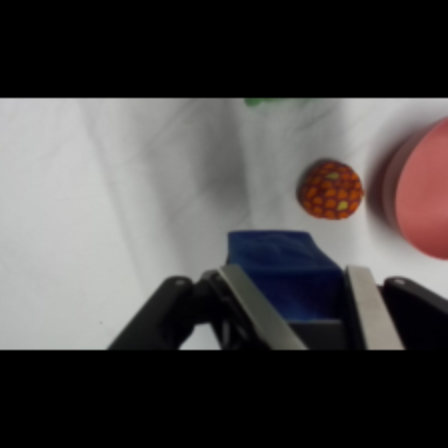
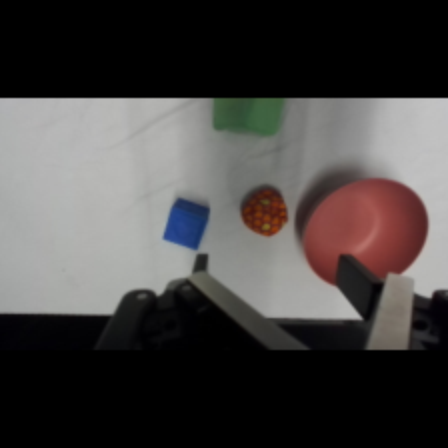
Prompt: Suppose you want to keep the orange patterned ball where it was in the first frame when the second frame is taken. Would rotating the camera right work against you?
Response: yes

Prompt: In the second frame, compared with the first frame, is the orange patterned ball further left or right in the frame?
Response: left

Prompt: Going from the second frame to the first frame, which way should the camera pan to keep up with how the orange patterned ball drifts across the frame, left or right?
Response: right

